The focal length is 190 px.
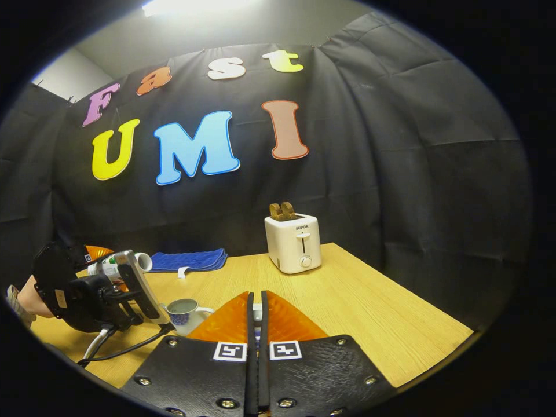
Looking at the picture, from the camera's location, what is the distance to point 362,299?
0.284m

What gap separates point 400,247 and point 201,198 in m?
0.745

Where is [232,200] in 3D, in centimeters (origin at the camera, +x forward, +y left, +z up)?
(68.9, 17.2, 3.4)

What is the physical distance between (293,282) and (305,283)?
30 millimetres

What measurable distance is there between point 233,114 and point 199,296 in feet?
2.486

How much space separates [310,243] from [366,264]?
0.172 meters

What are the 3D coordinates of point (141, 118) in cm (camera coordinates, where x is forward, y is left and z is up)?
(60.5, 63.1, 50.9)

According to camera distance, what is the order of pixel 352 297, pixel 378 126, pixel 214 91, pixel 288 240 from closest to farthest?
pixel 352 297 → pixel 288 240 → pixel 378 126 → pixel 214 91

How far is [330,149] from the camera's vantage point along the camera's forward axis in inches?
28.48

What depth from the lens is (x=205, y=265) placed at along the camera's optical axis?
21.81 inches

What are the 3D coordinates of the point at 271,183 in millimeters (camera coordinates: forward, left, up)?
(714, 22, 109)

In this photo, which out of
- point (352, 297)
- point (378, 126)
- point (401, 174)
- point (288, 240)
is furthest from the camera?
point (378, 126)

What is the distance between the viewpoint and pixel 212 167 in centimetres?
66.3

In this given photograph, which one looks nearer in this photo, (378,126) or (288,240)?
(288,240)

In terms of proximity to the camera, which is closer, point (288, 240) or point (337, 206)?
point (288, 240)

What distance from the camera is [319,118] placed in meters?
0.724

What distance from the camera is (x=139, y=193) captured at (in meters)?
0.619

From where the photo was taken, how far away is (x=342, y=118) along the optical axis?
68.3cm

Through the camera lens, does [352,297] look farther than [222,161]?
No

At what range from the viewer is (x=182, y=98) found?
639mm

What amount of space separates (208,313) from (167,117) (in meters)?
0.862

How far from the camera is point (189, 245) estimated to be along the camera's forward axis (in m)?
0.676

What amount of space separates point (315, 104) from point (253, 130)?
1.099 ft
